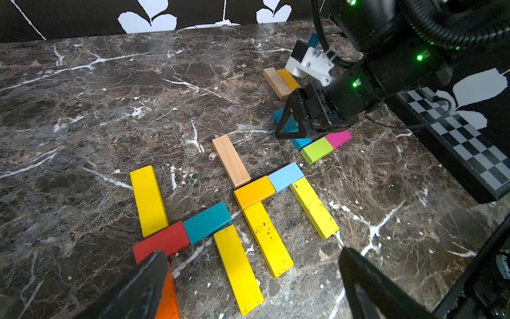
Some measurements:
the pink block located at column 337, row 138 fingertip range (centimetres):
32.8
gripper lateral delta to the yellow block located at column 239, row 273 (centimetres; count right as positive):
-1.3
Fingers up or down in cam image for the orange block located at column 169, row 306:
down
the yellow block located at column 239, row 273 along-axis offset from the jaw tips (centimetres):
7.3
lateral move to align with the orange block located at column 169, row 306 (centimetres; positive means right):
-8.8
the orange block located at column 169, row 306 ahead of fingertips along the approach axis (centimetres):
4.1
